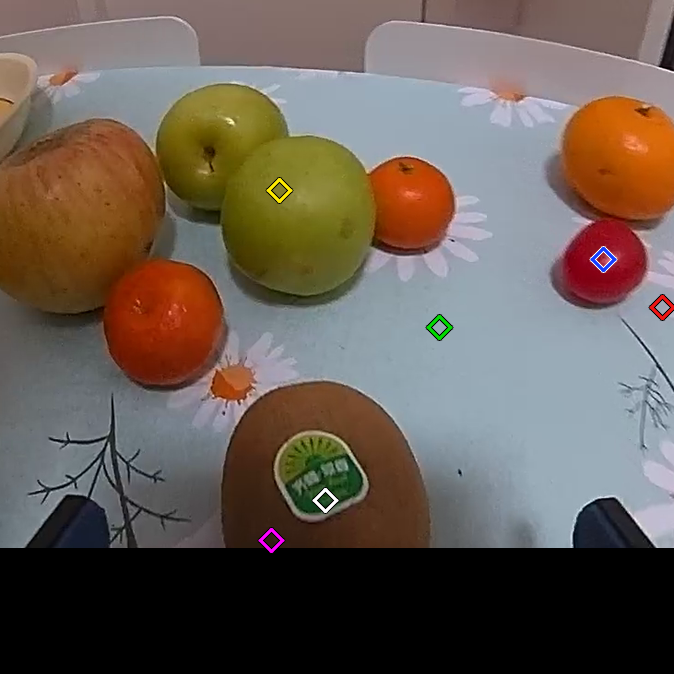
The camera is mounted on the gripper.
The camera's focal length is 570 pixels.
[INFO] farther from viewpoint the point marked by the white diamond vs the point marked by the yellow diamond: The point marked by the yellow diamond
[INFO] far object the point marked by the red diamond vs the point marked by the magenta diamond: The point marked by the red diamond
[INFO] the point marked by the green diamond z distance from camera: 7.5 inches
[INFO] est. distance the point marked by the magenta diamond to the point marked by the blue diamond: 5.8 inches
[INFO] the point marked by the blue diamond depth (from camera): 7.3 inches
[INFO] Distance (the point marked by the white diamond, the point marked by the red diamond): 6.3 inches
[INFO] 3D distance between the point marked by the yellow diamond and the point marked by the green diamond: 2.8 inches
